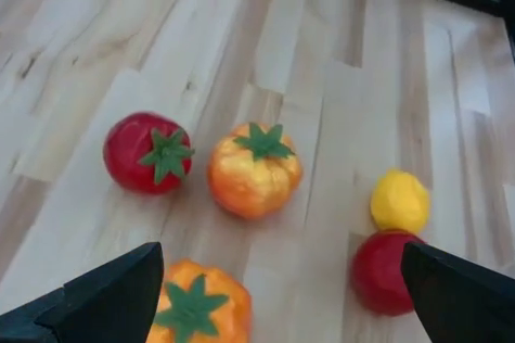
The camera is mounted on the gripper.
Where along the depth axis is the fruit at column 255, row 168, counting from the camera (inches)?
about 10.5 inches

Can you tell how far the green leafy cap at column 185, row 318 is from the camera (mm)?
about 211 millimeters

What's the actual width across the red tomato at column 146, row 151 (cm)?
about 6.6 centimeters

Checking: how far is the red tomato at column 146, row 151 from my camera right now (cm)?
about 25.6 centimeters

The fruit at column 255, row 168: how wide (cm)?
about 7.4 centimeters

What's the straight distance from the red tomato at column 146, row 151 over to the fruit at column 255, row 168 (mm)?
about 81 millimeters

